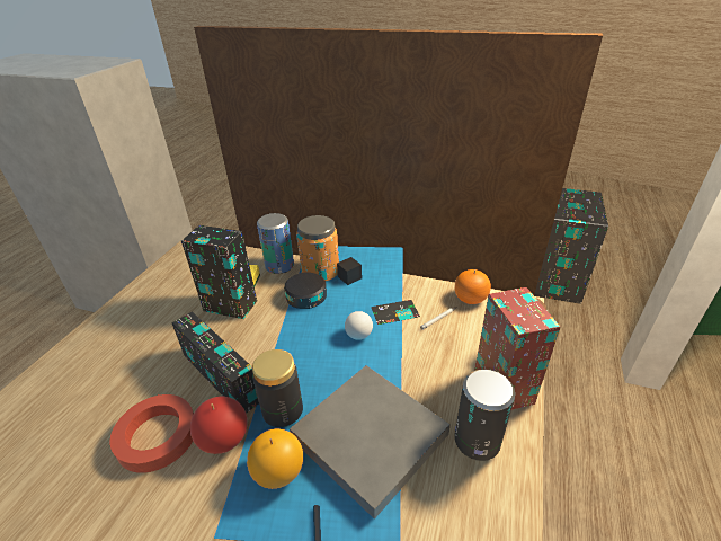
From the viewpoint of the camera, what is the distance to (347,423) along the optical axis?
0.645 m

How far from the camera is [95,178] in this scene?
1658 millimetres

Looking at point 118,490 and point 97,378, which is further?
point 97,378

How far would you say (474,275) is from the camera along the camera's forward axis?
33.78 inches

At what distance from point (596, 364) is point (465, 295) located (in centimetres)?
132.3

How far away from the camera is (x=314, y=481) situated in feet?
1.979

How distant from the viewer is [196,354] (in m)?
0.720

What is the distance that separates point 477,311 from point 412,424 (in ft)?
1.020

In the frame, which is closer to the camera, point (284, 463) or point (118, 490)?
point (284, 463)

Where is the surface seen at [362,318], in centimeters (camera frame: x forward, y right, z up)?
(79.0, 0.3, -8.5)

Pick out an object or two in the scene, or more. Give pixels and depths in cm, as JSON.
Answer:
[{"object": "box", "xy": [220, 271], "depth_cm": 80.9}, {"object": "can", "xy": [483, 414], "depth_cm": 55.7}, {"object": "jar", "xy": [277, 388], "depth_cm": 61.6}]

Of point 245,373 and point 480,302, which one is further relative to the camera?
point 480,302

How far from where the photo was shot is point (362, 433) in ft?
2.070

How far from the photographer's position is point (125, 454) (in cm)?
61.8

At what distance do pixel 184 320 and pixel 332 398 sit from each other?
0.288 meters

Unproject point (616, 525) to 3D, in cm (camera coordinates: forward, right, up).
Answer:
(135.2, 78.3, -77.9)

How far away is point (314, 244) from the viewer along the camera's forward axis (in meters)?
0.894

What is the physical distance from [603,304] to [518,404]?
1753mm
